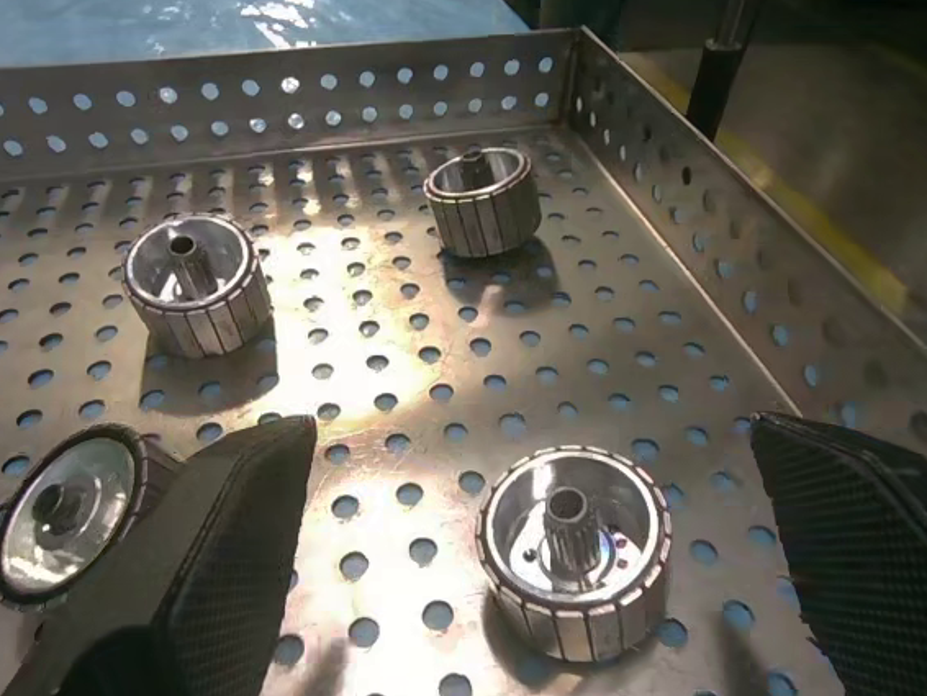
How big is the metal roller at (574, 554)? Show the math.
True span ≈ 4.4 cm
Opposite edges: (574, 446), (574, 660)
Span in pixels = 660 - 446 = 214 px
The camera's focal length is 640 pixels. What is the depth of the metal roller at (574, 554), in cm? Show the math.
Depth = focal length · true span / span in pixels = 640 · 4.4 / 214 = 13.2 cm
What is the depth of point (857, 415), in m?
0.156
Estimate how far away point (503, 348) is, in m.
0.184
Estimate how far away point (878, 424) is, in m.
0.150
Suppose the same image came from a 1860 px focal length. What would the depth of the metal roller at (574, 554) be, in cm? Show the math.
Depth = focal length · true span / span in pixels = 1860 · 4.4 / 214 = 38.2 cm
